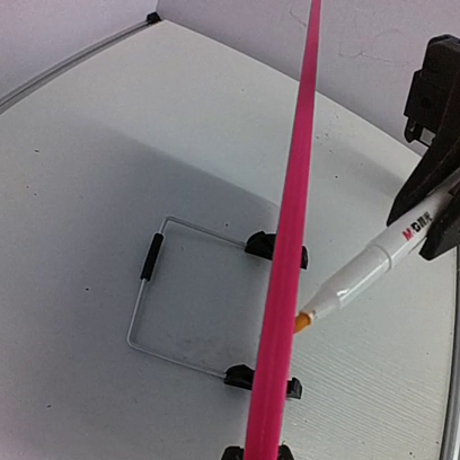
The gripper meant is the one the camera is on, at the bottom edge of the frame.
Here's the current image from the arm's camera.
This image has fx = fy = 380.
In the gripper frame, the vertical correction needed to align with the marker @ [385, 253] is 5 centimetres up.
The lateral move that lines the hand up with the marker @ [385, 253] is 3 centimetres right.
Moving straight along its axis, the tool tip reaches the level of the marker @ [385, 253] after 3 centimetres.
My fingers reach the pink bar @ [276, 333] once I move 0 centimetres right, 4 centimetres up and 0 centimetres forward.
